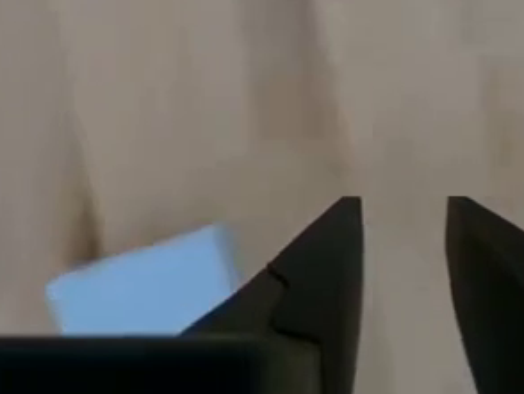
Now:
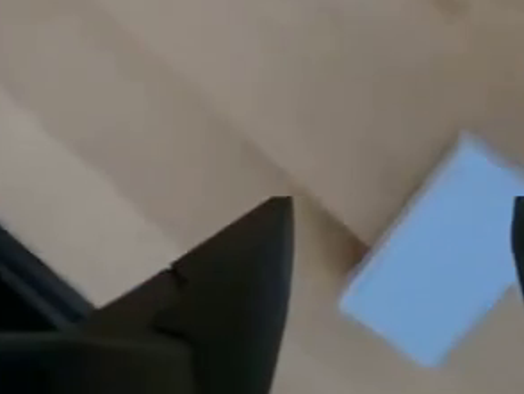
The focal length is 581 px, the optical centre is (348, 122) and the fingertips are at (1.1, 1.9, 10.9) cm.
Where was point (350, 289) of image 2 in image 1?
[61, 278]
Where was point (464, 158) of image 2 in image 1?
[201, 238]
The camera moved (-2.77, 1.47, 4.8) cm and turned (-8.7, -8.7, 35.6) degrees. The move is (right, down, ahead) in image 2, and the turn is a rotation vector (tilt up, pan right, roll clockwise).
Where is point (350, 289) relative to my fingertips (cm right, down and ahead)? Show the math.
Same point in image 1: (61, 278)
Lens distortion: small
Without the rotation = (61, 278) rotated by (8.7, 8.7, -35.6) degrees = (272, 286)
Parallax in x = 272 - 350 = -78 px
Pixels from centre = 272 - 348 = -76 px
Depth = (focal length * move right - pixels from centre * move ahead) / parallax = (581 * (-2.77) - (-76) * 4.8) / (-78) = (-1609.37 - (-364.8)) / (-78) = -1244.57 / (-78) = 16.0 cm
Right of the camera = (x - centre x) * depth / focal length = (350 - 348) * 16.0 / 581 = 0.1 cm
Down from the camera = (y - centre y) * depth / focal length = (289 - 122) * 16.0 / 581 = 4.6 cm
Offset = (right, down, depth) - fingertips = (0.1, 4.6, 16.0) - (1.1, 1.9, 10.9) = (-1.0, 2.7, 5.1) cm
Between the fingers? no
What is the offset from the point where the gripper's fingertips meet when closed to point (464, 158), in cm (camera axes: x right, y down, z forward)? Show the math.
Same point in image 1: (201, 238)
Lens distortion: small
Without the rotation = (201, 238) rotated by (8.7, 8.7, -35.6) degrees = (354, 187)
Parallax in x = 354 - 464 = -110 px
Pixels from centre = 354 - 348 = 6 px
Depth = (focal length * move right - pixels from centre * move ahead) / parallax = (581 * (-2.77) - 6 * 4.8) / (-110) = (-1609.37 - 28.8) / (-110) = -1638.17 / (-110) = 14.9 cm
Right of the camera = (x - centre x) * depth / focal length = (464 - 348) * 14.9 / 581 = 3.0 cm
Down from the camera = (y - centre y) * depth / focal length = (158 - 122) * 14.9 / 581 = 0.9 cm
Offset = (right, down, depth) - fingertips = (3.0, 0.9, 14.9) - (1.1, 1.9, 10.9) = (1.9, -1.0, 4.0) cm
Between the fingers? no
